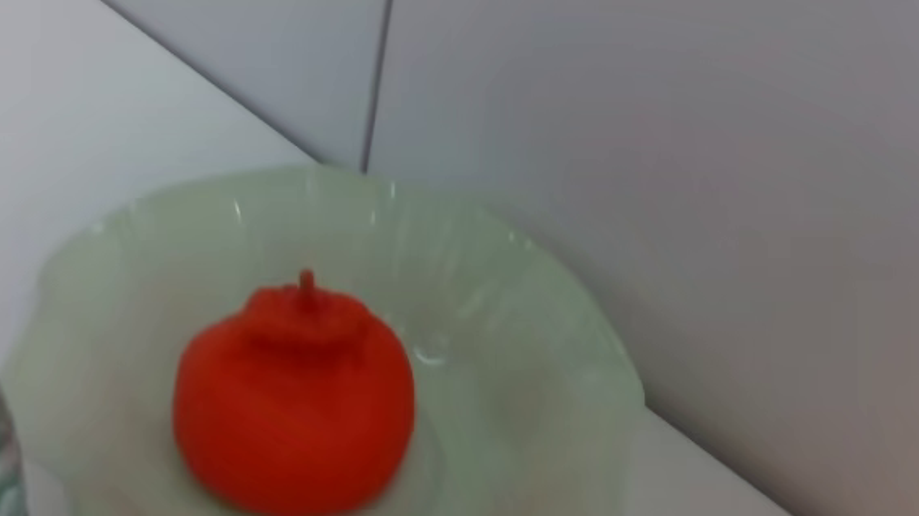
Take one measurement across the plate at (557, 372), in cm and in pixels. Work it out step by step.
Physical size ~ 20.8 cm
Opposite edges: (13, 350), (626, 474)
Apparent size = sqrt((626 - 13)**2 + (474 - 350)**2) = 625 px
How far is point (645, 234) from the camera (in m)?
0.403
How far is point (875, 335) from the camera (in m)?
0.353
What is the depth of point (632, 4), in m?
0.363
